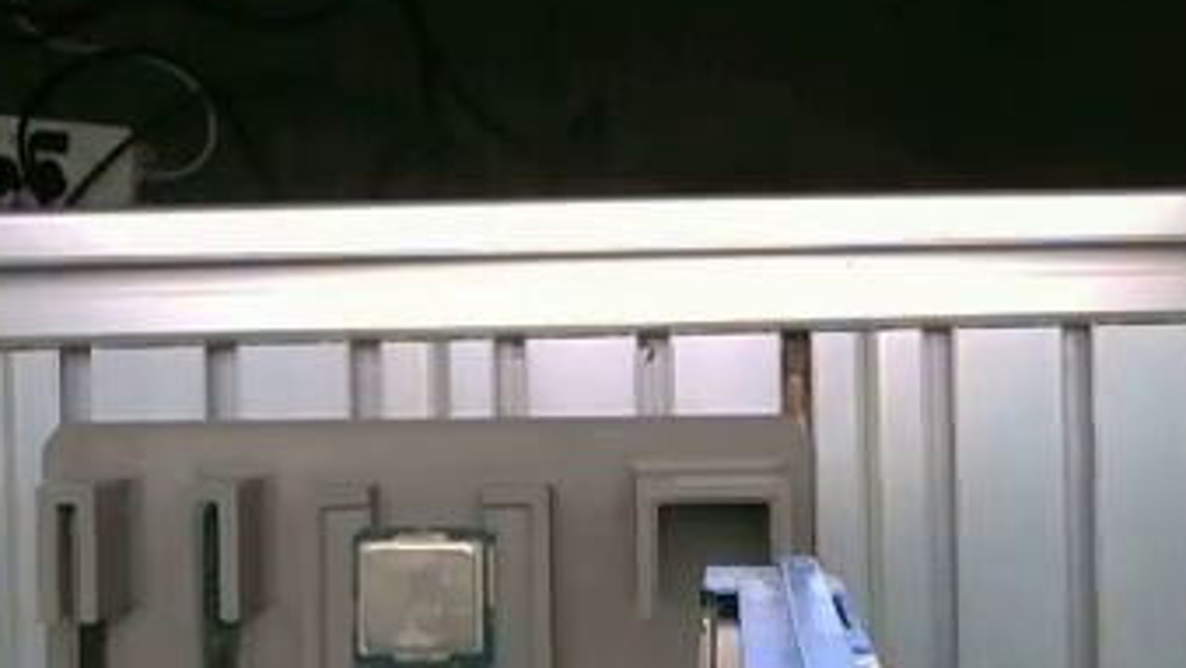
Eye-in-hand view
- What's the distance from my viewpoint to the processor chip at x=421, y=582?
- Approximately 36.2 centimeters.
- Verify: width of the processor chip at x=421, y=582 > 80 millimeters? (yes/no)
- No.
